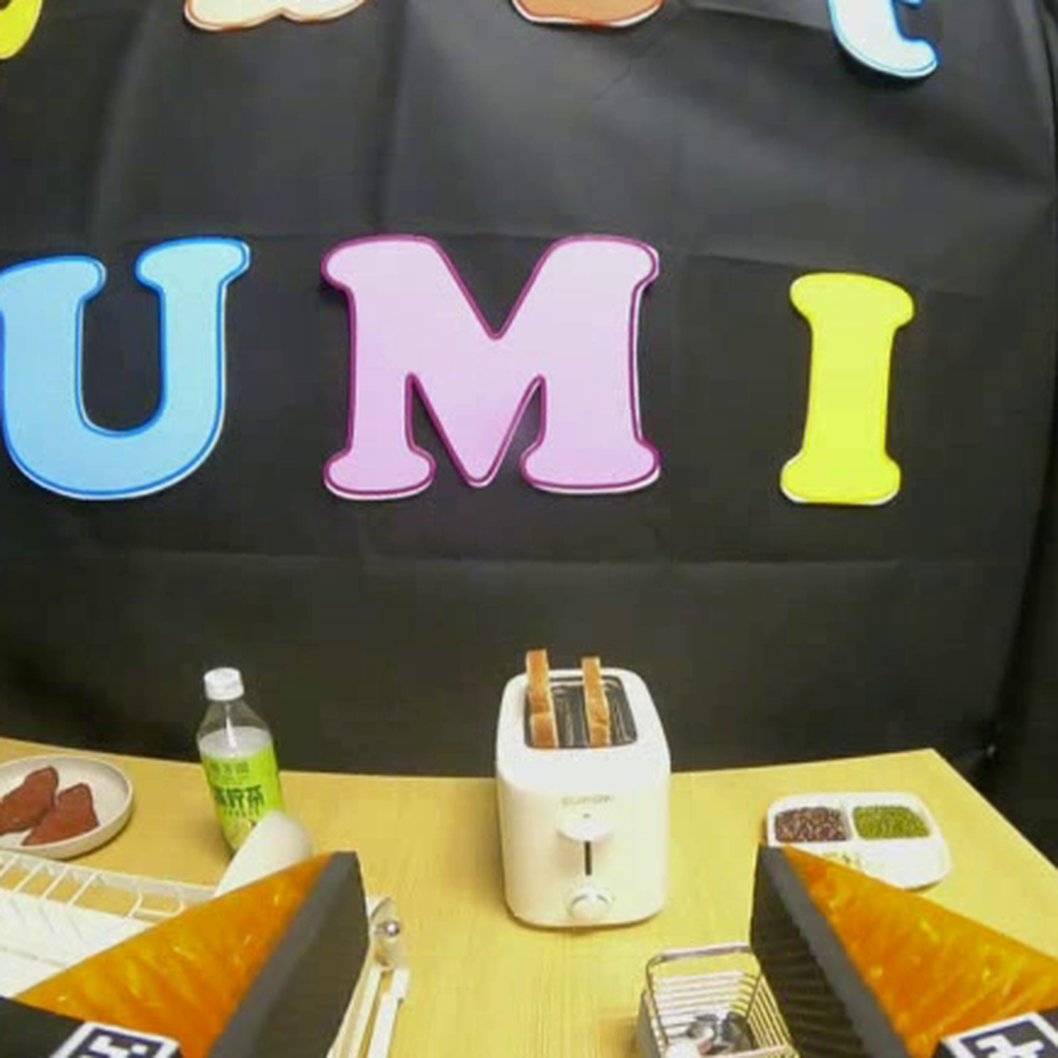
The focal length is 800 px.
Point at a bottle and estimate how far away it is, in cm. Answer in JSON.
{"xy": [232, 734], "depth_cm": 55.7}
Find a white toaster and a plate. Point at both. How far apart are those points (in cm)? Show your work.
White toaster: at (581, 791), depth ≈ 50.6 cm
Plate: at (6, 771), depth ≈ 65.5 cm
Offset in the image plane ≈ 61.4 cm
Depth offset = 65.5 - 50.6 = 14.9 cm
Straight-line distance = sqrt(offset in the image plane^2 + depth offset^2) = sqrt(61.4^2 + 14.9^2) = 63.2 cm
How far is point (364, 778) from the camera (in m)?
0.790
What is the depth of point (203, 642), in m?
0.809
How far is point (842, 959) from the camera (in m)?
0.098
